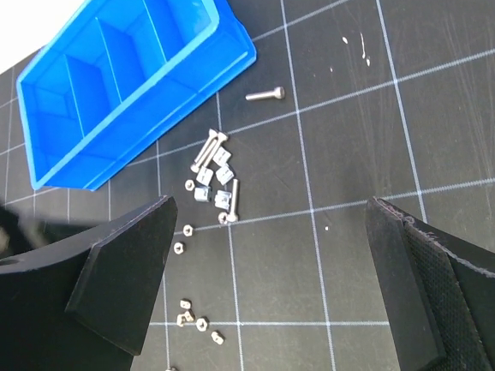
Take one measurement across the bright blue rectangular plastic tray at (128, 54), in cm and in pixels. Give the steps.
Real size ≈ 20.9 cm
Opposite edges: (73, 16), (166, 130)
Size in pixels = √((166 - 73)² + (130 - 16)²) = 147 px
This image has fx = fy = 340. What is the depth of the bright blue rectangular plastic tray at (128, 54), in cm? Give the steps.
Distance from the camera = focal length · real size / size in pixels = 340 · 20.9 / 147 = 48.3 cm
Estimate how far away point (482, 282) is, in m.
0.065
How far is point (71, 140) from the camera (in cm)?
52.3
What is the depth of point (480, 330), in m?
0.066
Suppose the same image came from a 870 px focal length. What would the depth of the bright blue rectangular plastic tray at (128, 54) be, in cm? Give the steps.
Distance from the camera = focal length · real size / size in pixels = 870 · 20.9 / 147 = 123.7 cm
